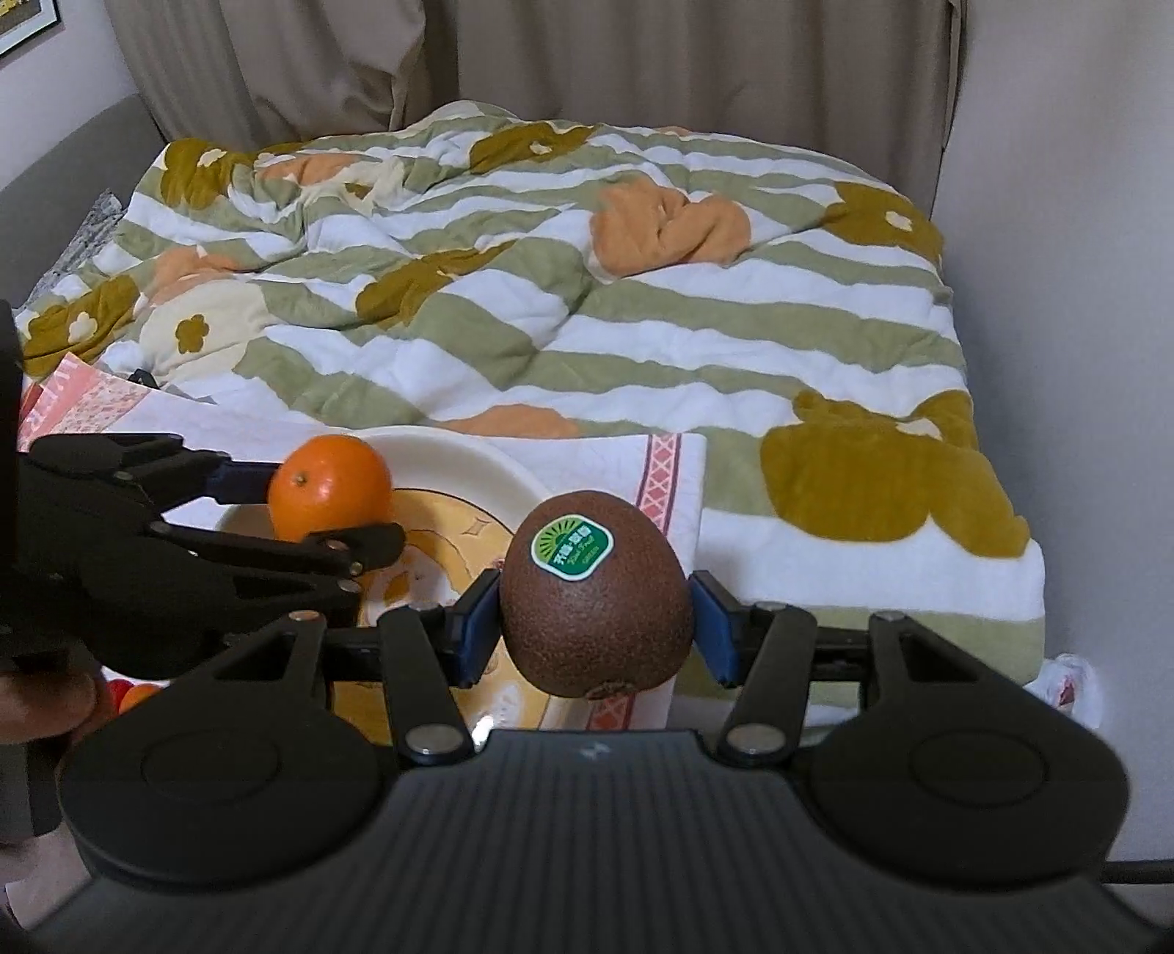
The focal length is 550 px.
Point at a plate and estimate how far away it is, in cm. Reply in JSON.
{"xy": [462, 498], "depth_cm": 25.3}
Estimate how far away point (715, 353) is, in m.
0.579
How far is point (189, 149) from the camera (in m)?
0.831
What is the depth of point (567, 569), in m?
0.119
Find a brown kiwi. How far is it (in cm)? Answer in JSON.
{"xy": [596, 621], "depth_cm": 11.3}
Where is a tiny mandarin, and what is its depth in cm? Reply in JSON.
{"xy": [336, 481], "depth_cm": 20.1}
